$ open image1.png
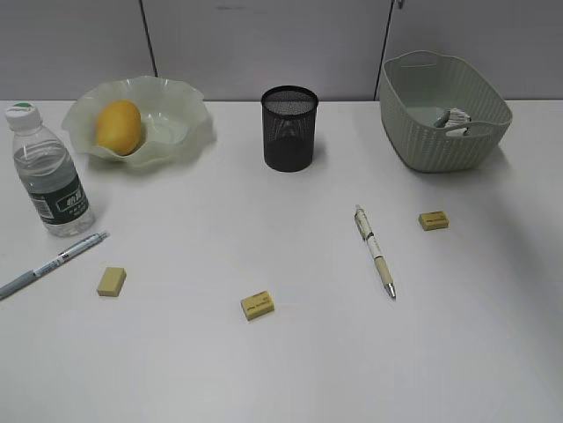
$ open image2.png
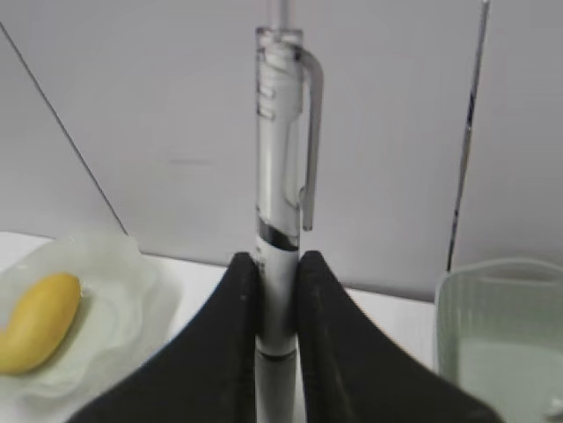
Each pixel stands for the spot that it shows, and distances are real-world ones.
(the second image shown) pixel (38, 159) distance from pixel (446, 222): 17 in.
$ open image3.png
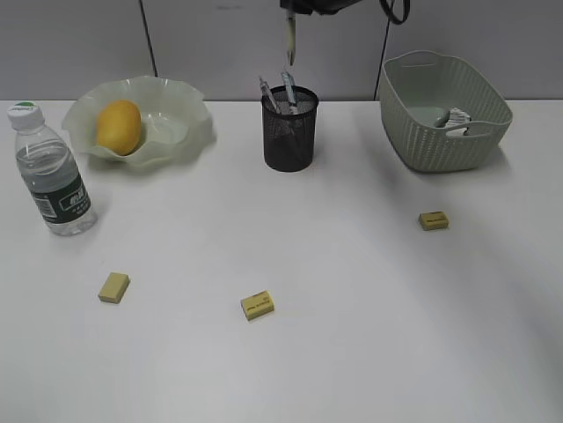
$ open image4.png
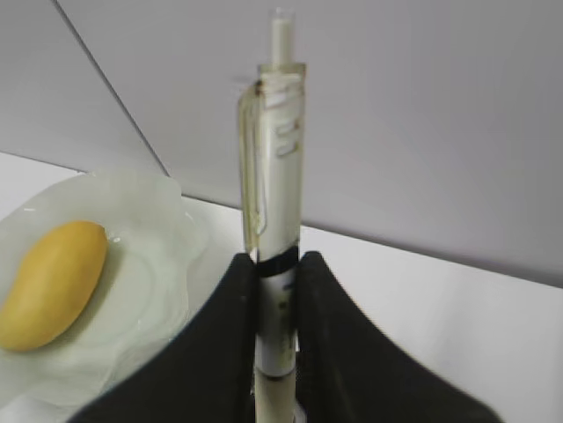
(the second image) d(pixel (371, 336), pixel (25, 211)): 25 in.
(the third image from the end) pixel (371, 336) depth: 3 in.
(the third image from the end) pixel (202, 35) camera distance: 12 in.
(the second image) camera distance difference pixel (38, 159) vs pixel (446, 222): 5 in.
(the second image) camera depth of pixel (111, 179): 19 in.
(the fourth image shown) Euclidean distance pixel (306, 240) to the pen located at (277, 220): 11 in.
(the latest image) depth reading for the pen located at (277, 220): 4 in.
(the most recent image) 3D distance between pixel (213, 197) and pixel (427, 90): 10 in.
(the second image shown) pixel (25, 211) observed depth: 23 in.
